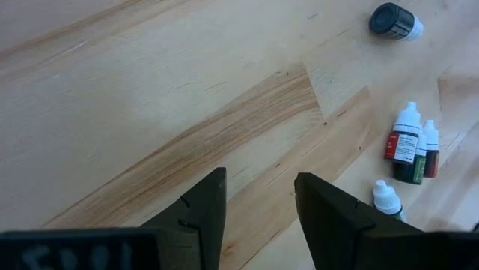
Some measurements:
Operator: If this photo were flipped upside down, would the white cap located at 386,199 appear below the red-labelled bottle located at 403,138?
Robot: no
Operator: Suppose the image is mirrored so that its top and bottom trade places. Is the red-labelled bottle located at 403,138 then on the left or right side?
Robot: right
